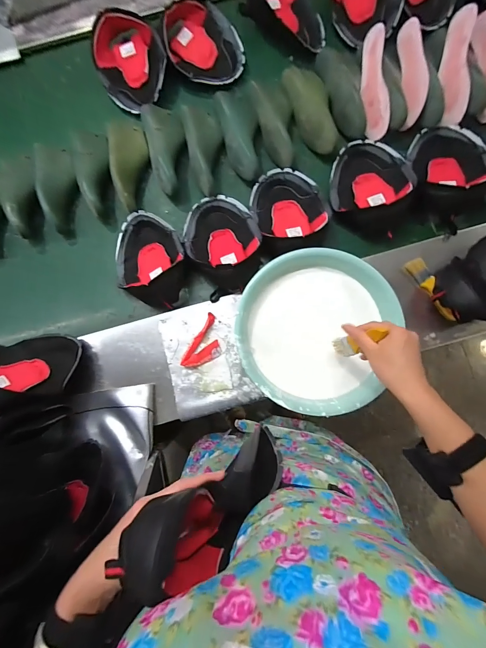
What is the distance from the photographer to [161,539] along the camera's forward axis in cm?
25.3

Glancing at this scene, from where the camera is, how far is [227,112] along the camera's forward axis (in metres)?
0.689

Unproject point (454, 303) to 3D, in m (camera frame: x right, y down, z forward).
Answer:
(0.433, -0.041, 0.609)

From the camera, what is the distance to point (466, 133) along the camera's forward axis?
0.687 m

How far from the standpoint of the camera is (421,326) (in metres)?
0.707

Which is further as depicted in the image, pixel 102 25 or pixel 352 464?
pixel 102 25

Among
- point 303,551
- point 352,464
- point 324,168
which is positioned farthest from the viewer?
point 324,168

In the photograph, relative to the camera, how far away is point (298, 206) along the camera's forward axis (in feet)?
2.313

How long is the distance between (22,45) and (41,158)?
33.7cm

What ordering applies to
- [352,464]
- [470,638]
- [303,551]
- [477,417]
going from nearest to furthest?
[470,638], [303,551], [352,464], [477,417]

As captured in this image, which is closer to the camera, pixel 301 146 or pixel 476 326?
pixel 476 326

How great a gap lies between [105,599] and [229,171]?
2.661 ft

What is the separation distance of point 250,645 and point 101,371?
2.020 feet

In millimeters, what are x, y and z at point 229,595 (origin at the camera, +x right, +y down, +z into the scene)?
(-9, 186, 203)

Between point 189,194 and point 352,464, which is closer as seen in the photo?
point 352,464

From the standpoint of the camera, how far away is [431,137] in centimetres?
70.4

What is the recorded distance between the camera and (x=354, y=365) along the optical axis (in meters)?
0.594

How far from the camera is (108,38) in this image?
28.45 inches

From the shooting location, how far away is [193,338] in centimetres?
68.2

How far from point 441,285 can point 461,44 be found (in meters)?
0.560

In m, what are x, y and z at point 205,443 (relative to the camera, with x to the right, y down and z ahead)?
(-0.090, 0.289, 0.719)

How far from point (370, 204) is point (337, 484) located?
59.7cm

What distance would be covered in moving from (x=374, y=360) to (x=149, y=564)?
34.6cm
